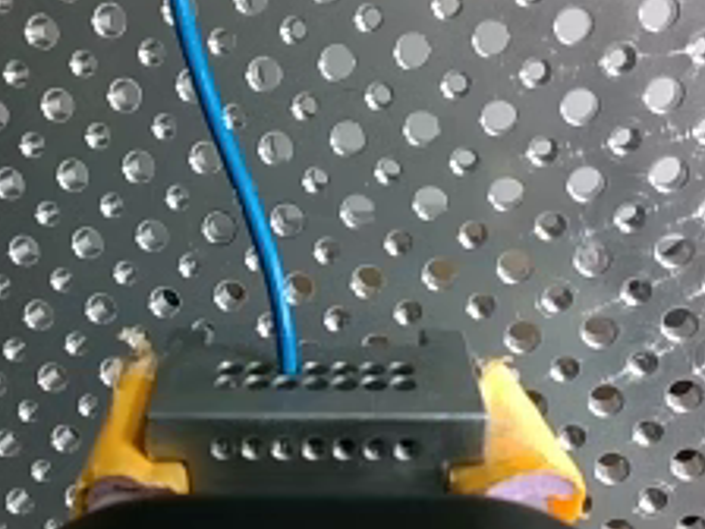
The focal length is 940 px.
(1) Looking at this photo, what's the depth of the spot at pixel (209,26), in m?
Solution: Around 0.252 m.
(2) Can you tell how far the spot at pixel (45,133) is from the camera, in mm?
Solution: Around 265 mm.
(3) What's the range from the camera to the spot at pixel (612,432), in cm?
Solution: Around 26.7 cm.
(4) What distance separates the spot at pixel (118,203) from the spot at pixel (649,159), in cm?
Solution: Around 14.6 cm.
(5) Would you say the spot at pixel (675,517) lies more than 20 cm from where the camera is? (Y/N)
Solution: Y.
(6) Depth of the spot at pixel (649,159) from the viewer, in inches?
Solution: Around 9.7 in.
